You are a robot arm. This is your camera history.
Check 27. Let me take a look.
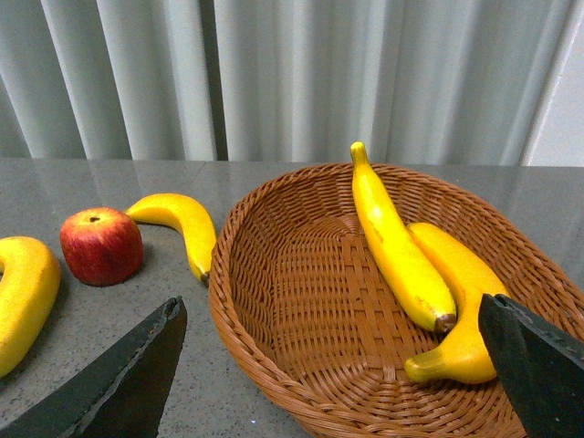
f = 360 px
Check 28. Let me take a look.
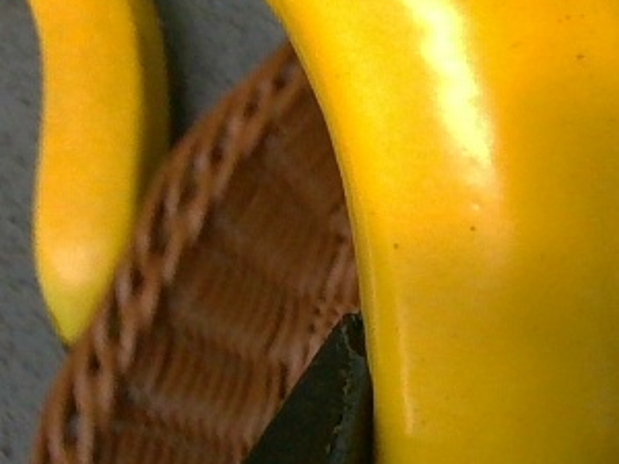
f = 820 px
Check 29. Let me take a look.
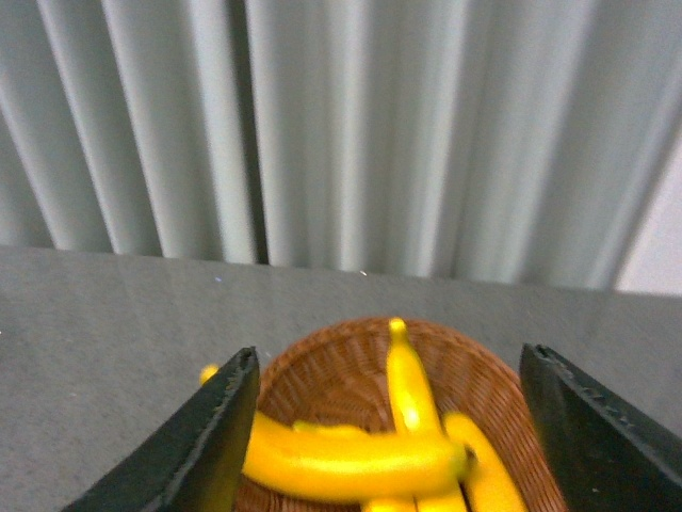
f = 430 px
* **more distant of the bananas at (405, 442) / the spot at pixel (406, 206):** The spot at pixel (406, 206).
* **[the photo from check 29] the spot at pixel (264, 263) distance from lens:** 69 centimeters.
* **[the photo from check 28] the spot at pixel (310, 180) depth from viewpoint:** 25 centimeters.
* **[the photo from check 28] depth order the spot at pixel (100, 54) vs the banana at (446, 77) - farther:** The spot at pixel (100, 54).
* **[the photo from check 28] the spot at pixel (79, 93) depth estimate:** 26 centimeters.
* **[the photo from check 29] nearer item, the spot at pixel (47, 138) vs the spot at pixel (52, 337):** The spot at pixel (52, 337).
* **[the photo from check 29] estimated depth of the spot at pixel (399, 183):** 61 centimeters.
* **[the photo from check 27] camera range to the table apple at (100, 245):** 32 centimeters.
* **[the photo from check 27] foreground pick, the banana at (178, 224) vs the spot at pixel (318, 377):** The spot at pixel (318, 377).
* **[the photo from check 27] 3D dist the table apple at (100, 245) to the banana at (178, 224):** 9 centimeters.
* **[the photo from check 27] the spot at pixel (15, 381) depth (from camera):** 26 centimeters.
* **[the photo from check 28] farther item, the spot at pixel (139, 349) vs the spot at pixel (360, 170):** The spot at pixel (139, 349).
